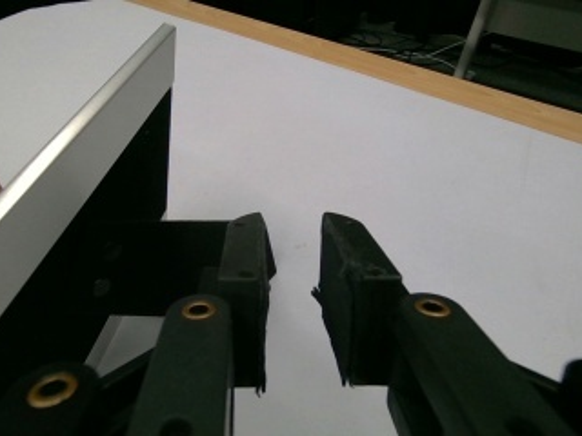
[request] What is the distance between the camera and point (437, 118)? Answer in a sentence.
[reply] The camera sees point (437, 118) at a depth of 412 millimeters.
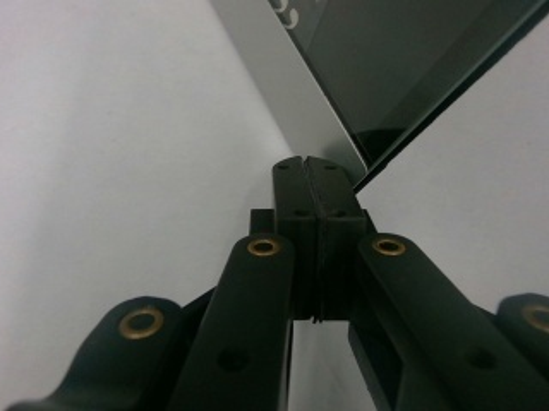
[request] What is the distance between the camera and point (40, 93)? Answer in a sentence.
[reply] The camera sees point (40, 93) at a depth of 128 millimeters.
